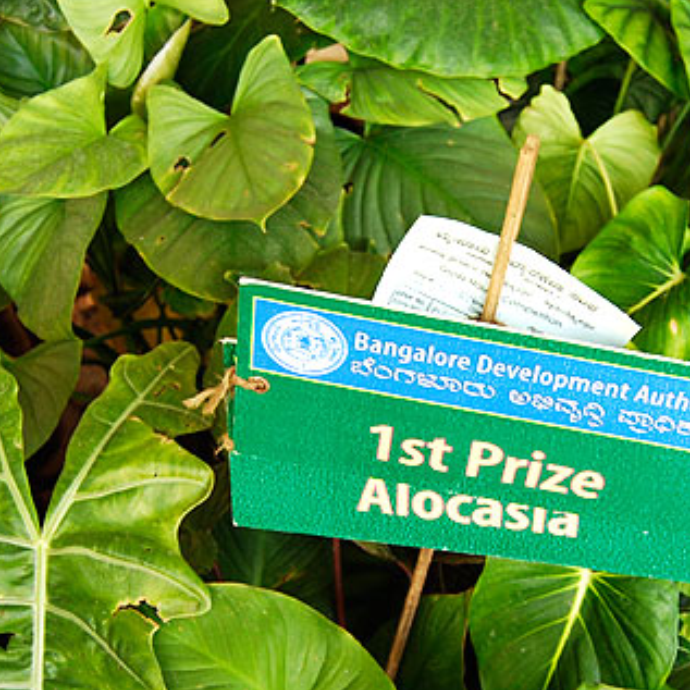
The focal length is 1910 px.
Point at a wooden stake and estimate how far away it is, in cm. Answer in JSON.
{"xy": [486, 316], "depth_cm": 114.0}
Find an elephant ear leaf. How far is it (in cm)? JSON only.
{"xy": [48, 582], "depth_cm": 120.8}
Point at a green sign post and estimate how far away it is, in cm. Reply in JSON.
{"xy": [482, 438], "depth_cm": 112.4}
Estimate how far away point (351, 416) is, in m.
1.122
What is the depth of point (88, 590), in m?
1.202
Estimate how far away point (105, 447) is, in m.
1.205
